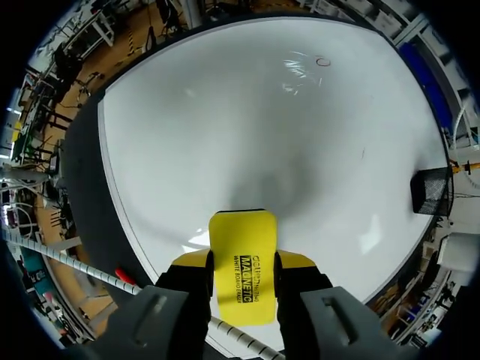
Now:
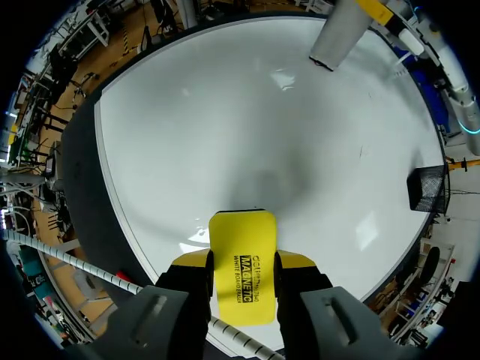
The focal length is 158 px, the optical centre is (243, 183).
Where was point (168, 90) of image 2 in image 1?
[171, 90]
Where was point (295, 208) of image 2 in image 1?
[296, 211]
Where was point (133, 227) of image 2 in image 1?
[134, 226]
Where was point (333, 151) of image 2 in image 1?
[336, 154]
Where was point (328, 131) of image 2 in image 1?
[331, 133]
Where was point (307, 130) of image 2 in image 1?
[309, 132]
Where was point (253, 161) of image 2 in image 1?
[256, 163]
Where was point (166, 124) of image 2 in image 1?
[169, 124]
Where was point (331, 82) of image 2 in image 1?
[334, 84]
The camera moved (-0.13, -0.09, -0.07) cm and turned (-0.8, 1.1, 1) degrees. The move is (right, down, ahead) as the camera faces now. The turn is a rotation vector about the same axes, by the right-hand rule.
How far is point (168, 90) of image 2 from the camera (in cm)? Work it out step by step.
Same point in image 1: (171, 90)
Lens distortion: too large to triangulate
Depth by eye ≈ 17.2 cm
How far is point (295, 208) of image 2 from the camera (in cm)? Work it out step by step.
Same point in image 1: (296, 211)
Lens distortion: small
With the camera's turn undone = (296, 211) rotated by (0.8, -1.1, -1) degrees = (293, 208)
Disparity in x = 293 - 295 = -2 px, too small to triangulate
Depth by eye ≈ 17.3 cm
